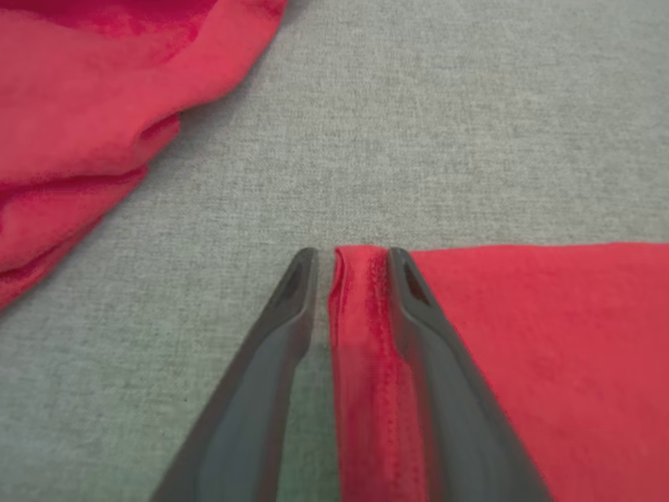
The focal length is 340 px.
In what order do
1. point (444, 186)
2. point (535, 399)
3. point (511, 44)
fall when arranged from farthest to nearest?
point (511, 44), point (444, 186), point (535, 399)

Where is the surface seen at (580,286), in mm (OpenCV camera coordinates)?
(73, 10, 98)

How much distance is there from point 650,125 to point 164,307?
17.4cm

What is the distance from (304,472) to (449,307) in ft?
0.186

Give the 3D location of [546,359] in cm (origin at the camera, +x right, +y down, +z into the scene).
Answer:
(5.7, 2.9, 9.1)

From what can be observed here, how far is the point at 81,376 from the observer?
91 millimetres

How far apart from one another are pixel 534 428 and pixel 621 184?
8.4 cm

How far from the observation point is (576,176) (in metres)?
0.109

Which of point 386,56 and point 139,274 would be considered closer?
point 139,274

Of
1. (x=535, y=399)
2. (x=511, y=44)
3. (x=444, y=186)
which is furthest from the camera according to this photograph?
(x=511, y=44)

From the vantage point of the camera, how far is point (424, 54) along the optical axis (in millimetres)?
128

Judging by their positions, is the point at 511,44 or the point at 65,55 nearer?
the point at 65,55

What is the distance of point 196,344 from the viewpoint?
93mm

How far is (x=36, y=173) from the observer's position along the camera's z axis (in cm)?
8.7

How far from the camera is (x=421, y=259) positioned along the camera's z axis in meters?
0.102

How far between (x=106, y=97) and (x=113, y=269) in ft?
0.161

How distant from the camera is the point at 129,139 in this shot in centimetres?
9.1

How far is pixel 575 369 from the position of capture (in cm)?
9.0

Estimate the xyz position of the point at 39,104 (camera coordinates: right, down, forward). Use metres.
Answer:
(-0.081, -0.040, 0.090)

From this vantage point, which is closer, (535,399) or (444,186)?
(535,399)

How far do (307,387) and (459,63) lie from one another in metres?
0.126

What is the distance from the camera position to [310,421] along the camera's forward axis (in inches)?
3.52

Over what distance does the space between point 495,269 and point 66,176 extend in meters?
0.122
